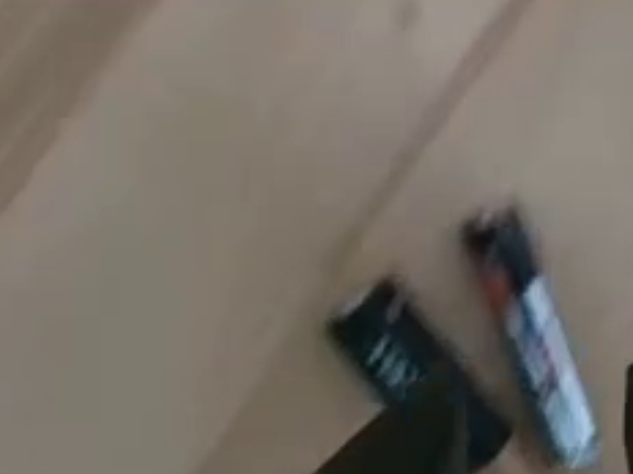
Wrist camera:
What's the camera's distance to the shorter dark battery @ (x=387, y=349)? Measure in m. The depth is 0.137 m.
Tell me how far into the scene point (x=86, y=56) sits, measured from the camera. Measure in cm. It's 14.2 cm away.
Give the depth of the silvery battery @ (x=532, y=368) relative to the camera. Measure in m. About 0.139 m.
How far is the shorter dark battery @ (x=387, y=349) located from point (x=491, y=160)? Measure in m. I get 0.036 m.
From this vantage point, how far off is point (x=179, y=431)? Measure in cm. Somewhere near 14.6 cm.
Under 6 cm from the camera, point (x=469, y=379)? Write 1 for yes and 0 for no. 0
